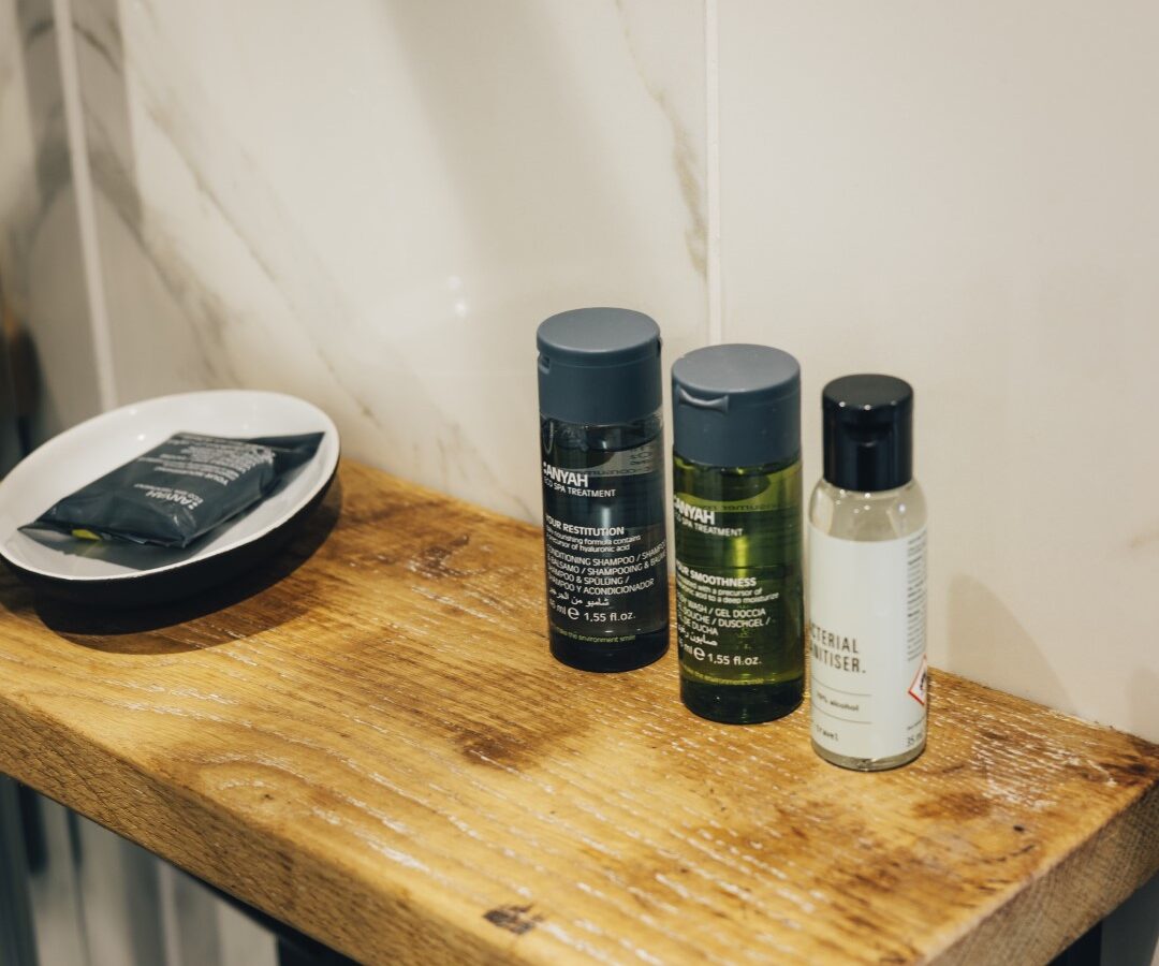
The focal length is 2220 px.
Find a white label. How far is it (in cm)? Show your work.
Location: (868, 645)
Opposite edges: (866, 543), (870, 759)
Size in pixels = sqrt((870 - 866)**2 + (759 - 543)**2) = 216 px
True size ~ 5.5 cm
Depth = focal length * true size / size in pixels = 2220 * 5.5 / 216 = 56.5 cm
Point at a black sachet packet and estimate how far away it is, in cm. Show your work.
Location: (179, 488)
Opposite edges: (19, 528), (321, 440)
Size in pixels = sqrt((321 - 19)**2 + (528 - 440)**2) = 315 px
True size ~ 10.0 cm
Depth = focal length * true size / size in pixels = 2220 * 10.0 / 315 = 70.5 cm
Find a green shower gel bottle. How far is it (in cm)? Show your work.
Location: (738, 530)
Opposite edges: (735, 346), (742, 721)
Size in pixels = sqrt((742 - 735)**2 + (721 - 346)**2) = 375 px
True size ~ 9.8 cm
Depth = focal length * true size / size in pixels = 2220 * 9.8 / 375 = 58.0 cm
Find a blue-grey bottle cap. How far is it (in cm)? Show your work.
Location: (599, 366)
Opposite edges: (539, 366), (658, 365)
Size in pixels = sqrt((658 - 539)**2 + (366 - 365)**2) = 119 px
True size ~ 3.2 cm
Depth = focal length * true size / size in pixels = 2220 * 3.2 / 119 = 59.7 cm
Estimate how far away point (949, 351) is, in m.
0.59
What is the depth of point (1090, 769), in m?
0.57
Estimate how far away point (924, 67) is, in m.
0.57
